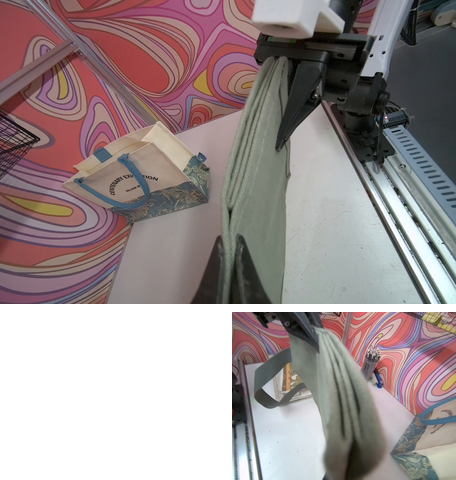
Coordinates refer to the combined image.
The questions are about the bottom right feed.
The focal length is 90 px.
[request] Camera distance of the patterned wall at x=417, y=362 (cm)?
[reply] approximately 51.8 cm
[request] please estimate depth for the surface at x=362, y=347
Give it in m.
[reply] approximately 0.755 m
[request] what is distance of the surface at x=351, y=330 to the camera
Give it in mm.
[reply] approximately 789 mm
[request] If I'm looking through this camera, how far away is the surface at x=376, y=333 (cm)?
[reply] approximately 64.1 cm
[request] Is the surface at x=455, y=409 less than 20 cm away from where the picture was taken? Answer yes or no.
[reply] no
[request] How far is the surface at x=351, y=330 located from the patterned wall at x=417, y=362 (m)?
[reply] approximately 0.556 m
